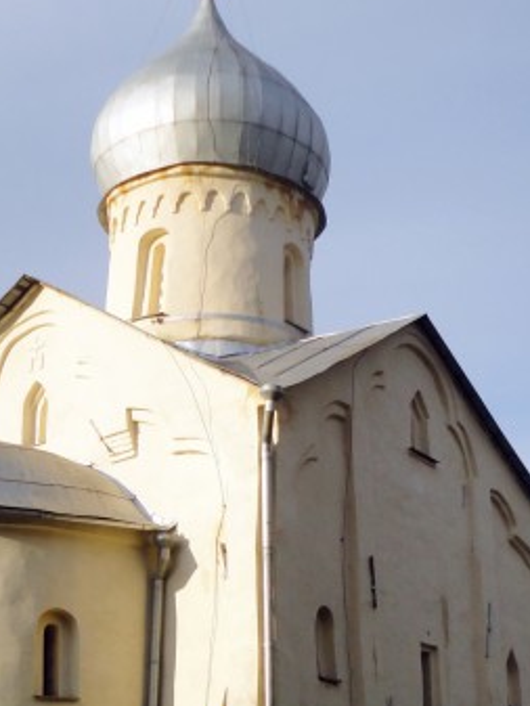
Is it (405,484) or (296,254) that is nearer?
(405,484)

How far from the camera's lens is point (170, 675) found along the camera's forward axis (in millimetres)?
13490

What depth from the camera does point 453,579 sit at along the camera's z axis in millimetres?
17224

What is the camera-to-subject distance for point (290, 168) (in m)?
20.1

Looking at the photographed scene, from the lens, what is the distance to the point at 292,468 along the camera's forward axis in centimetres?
1410

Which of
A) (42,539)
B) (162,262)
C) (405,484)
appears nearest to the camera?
(42,539)

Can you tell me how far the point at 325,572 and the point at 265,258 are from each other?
21.1ft

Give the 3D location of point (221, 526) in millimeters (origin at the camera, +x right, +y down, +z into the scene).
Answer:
(-445, 1754, 13721)

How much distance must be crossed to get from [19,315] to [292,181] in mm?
4960

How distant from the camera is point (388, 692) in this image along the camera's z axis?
14850 mm

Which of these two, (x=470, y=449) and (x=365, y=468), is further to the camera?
(x=470, y=449)

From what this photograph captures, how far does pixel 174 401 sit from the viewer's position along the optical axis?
1478 cm

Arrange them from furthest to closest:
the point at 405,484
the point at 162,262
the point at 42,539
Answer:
the point at 162,262 → the point at 405,484 → the point at 42,539

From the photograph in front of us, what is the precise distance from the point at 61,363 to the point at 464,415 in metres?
5.61

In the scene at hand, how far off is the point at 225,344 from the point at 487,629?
5207mm

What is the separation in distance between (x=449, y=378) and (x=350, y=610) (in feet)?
15.5

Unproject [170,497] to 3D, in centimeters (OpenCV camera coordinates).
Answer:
(-100, 152, 1435)

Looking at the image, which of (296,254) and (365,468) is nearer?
(365,468)

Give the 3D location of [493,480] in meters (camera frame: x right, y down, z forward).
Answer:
(3.20, 1.79, 19.11)

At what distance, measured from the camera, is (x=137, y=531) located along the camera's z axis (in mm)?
13817

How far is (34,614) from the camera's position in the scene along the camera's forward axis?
13.0m

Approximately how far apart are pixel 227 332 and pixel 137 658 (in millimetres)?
6462

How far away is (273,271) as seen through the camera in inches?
774
